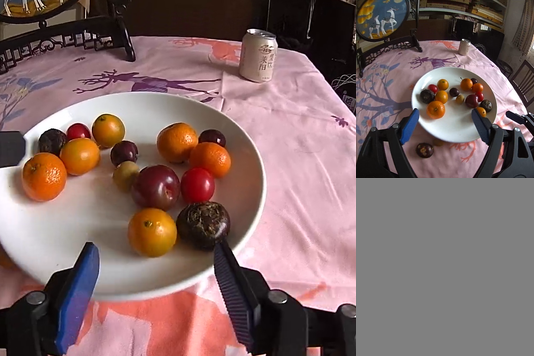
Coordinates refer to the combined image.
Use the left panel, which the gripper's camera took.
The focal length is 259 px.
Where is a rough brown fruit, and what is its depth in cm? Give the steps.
Position in the image: (204, 225)
Edge pixels: (185, 242), (221, 205)
Size in pixels = √((221 - 185)² + (242 - 205)²) = 52 px
Physical size ≈ 3.9 cm
Depth = focal length × physical size / size in pixels = 259 × 3.9 / 52 = 19.4 cm
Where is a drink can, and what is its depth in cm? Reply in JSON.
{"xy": [258, 55], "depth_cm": 37.7}
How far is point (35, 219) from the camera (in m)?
0.215
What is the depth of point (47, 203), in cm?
22.9
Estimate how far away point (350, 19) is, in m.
1.514
